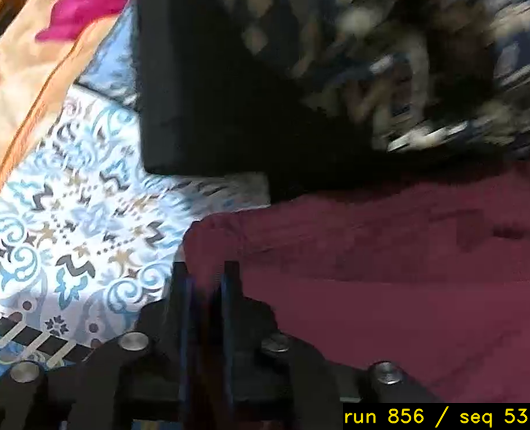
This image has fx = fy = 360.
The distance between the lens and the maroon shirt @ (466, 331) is 0.154 m.
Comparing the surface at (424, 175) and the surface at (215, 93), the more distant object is the surface at (424, 175).
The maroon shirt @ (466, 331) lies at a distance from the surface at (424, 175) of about 0.087 m.
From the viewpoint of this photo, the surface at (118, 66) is 0.195 m away.
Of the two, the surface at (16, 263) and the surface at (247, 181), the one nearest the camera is the surface at (16, 263).
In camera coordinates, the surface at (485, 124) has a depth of 0.133 m.
